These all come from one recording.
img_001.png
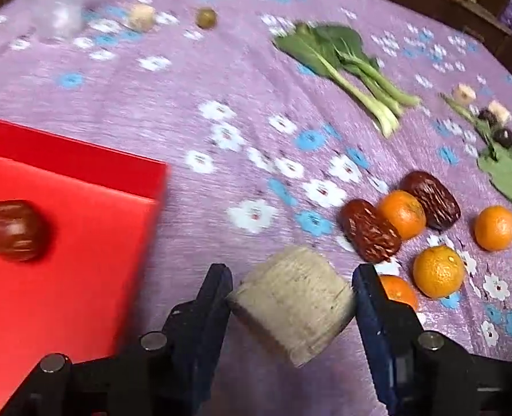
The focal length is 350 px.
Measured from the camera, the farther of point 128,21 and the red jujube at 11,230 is point 128,21.
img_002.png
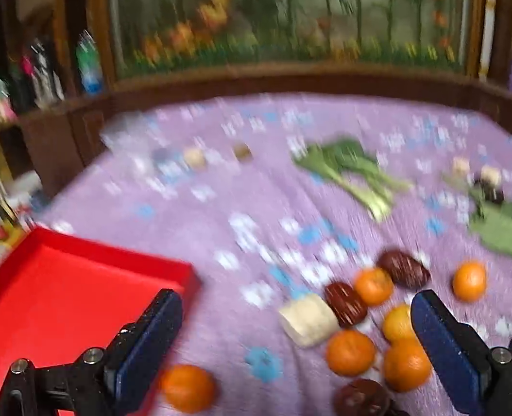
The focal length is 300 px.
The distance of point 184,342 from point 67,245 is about 183 mm.
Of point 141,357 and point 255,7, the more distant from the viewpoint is point 255,7.
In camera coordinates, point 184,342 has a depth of 209 mm.
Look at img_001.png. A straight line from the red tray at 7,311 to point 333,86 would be 321 mm long.
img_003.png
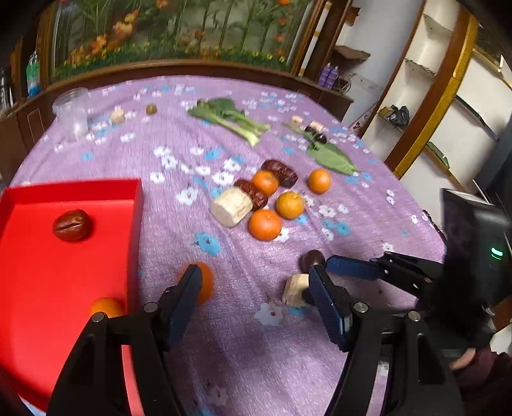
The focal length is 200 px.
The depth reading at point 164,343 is 60 mm.
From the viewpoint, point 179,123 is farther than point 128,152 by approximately 80 mm.
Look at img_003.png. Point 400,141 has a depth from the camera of 1036 mm.
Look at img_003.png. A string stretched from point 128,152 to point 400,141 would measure 1513 mm.
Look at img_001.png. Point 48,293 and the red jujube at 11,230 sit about 36 mm from each other.
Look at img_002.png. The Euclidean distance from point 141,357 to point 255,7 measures 1380 mm.
